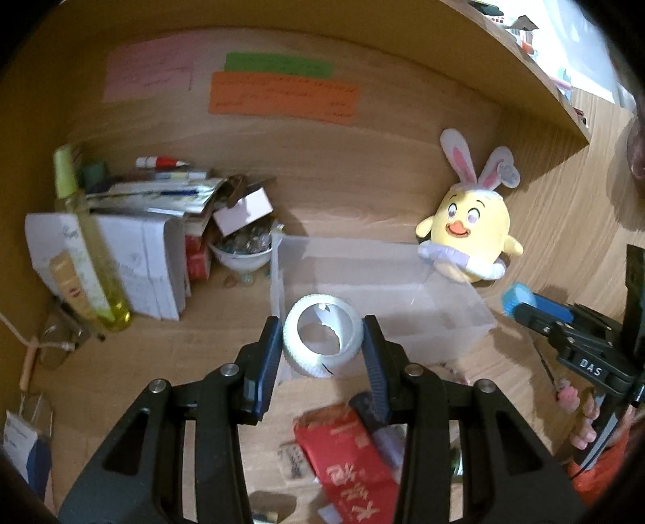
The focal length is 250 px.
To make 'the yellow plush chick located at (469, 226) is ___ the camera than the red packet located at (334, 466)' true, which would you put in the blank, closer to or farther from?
farther from
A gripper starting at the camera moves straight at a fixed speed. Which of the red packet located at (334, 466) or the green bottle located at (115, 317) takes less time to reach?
the red packet
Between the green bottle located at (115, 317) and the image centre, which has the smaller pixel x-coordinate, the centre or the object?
the object
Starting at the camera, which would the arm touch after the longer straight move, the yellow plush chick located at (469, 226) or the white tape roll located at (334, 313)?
the yellow plush chick
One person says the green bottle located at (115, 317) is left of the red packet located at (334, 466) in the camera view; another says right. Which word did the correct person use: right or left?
left
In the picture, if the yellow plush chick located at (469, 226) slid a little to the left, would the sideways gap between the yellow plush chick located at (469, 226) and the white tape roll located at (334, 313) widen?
no
